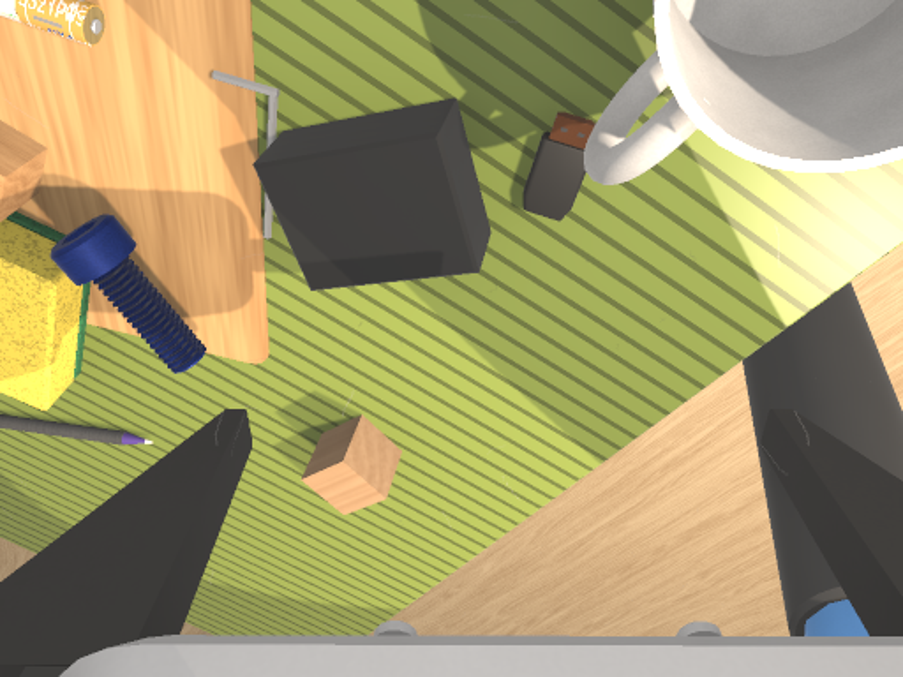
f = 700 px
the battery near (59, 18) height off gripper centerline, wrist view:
Up by 6.2cm
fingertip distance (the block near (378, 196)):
12.5cm
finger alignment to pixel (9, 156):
Left by 19.0cm and up by 1.0cm
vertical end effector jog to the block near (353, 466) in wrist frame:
Down by 13.9cm
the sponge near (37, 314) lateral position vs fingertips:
Left by 19.8cm
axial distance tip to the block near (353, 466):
15.2cm
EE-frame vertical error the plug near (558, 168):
Up by 1.6cm
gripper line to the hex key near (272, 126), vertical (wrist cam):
Up by 2.5cm
